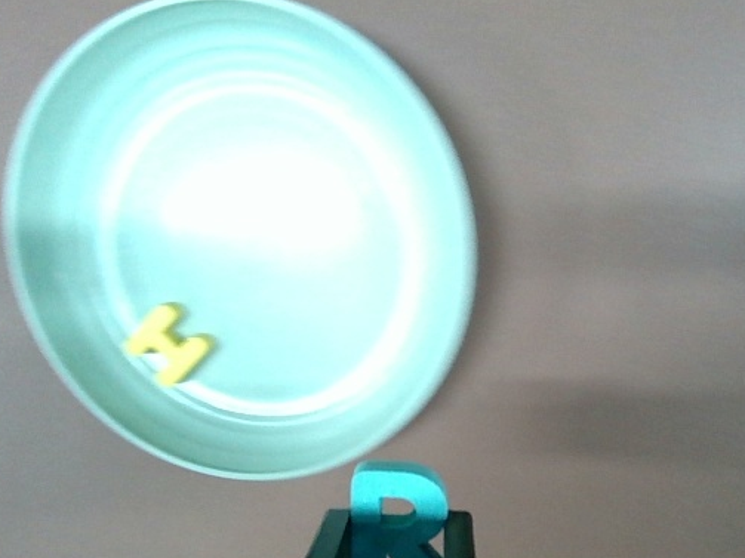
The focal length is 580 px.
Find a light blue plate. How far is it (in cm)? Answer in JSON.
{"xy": [225, 159], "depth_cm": 24.9}
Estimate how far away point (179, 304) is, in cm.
26.6
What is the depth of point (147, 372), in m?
0.27
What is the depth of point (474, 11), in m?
0.23
